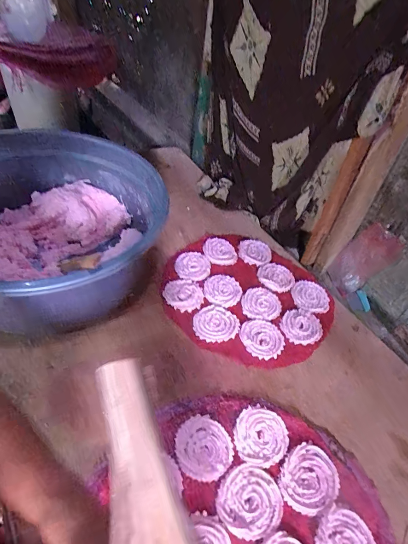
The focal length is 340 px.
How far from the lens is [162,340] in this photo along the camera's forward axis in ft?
1.914

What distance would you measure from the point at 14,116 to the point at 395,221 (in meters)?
1.168

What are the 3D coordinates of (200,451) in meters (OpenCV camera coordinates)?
(-0.005, 0.241, 0.458)

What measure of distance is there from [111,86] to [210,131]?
78.8 cm

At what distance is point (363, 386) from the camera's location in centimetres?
58.0

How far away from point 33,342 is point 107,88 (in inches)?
53.89

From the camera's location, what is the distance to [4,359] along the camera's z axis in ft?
1.724

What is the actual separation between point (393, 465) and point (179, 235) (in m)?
0.583

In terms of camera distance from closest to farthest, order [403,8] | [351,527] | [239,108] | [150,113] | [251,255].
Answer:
[351,527] < [403,8] < [251,255] < [239,108] < [150,113]

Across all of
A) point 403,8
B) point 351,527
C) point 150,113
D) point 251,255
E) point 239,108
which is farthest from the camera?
point 150,113

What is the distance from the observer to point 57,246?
2.247 ft

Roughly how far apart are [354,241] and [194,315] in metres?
0.462

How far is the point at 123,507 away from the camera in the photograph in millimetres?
196

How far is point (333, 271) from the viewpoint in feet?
2.913

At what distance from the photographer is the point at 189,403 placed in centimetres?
50.1

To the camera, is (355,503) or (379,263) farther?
(379,263)

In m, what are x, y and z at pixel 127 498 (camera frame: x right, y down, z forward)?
(-0.045, 0.132, 0.198)

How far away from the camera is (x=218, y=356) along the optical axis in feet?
1.916

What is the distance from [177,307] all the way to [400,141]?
1.712ft

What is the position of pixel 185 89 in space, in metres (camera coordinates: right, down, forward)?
(-0.073, -0.715, 1.334)

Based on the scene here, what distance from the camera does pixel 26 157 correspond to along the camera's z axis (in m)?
0.658

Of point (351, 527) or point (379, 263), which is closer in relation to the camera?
point (351, 527)

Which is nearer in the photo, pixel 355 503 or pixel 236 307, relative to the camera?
pixel 355 503
